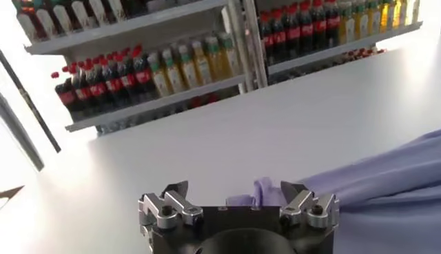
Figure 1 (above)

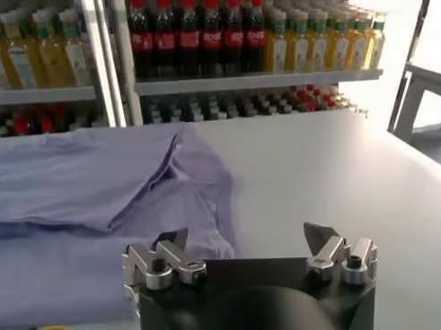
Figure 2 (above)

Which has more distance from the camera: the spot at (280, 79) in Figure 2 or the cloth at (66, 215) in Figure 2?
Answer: The spot at (280, 79) in Figure 2
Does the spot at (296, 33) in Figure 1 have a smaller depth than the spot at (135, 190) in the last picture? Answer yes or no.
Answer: No
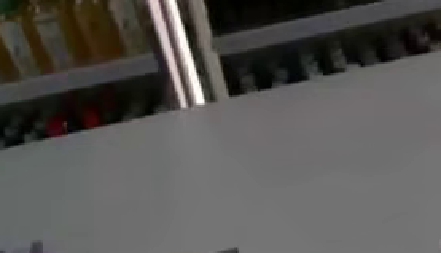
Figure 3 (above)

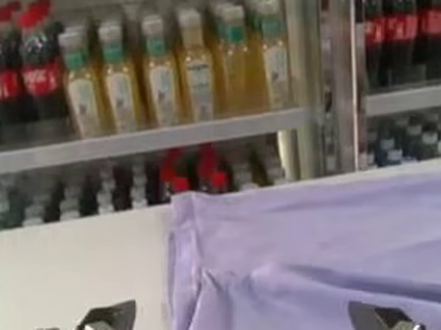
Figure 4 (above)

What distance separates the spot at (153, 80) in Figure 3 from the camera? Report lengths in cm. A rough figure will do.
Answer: About 135 cm
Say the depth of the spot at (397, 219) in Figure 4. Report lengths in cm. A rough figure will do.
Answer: About 40 cm
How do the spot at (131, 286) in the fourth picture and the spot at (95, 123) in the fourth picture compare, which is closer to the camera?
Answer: The spot at (131, 286) in the fourth picture
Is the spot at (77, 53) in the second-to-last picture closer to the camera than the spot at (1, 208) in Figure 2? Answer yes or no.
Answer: No
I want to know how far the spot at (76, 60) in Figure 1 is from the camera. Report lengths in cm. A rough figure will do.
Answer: About 130 cm
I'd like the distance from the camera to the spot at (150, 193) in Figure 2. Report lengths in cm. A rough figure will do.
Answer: About 33 cm
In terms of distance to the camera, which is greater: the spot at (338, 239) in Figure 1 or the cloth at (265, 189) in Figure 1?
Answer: The cloth at (265, 189) in Figure 1
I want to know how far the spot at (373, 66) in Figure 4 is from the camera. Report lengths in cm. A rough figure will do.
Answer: About 102 cm
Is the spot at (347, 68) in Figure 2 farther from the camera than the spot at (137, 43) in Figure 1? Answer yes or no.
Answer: No
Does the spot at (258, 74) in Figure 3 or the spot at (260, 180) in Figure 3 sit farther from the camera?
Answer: The spot at (258, 74) in Figure 3
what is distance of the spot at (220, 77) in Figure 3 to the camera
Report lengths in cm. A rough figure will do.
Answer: About 110 cm
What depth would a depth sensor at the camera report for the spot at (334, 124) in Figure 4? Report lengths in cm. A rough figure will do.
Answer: About 91 cm
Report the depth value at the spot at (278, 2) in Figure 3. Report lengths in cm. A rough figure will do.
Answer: About 108 cm
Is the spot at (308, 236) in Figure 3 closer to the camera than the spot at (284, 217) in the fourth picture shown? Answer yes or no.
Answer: Yes
